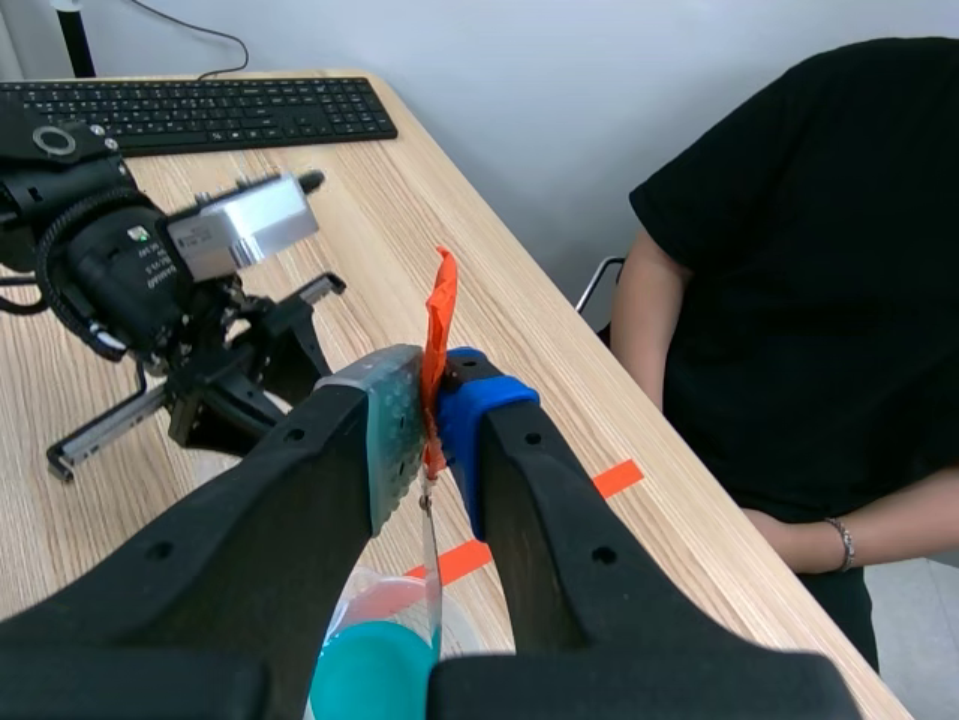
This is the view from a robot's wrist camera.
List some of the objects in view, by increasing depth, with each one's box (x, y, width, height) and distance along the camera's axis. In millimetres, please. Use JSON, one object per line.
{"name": "clear plastic cup", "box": [304, 567, 177, 153], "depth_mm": 350}
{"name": "orange tape strip", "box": [406, 460, 237, 125], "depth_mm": 423}
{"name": "black keyboard", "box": [0, 78, 397, 80], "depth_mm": 620}

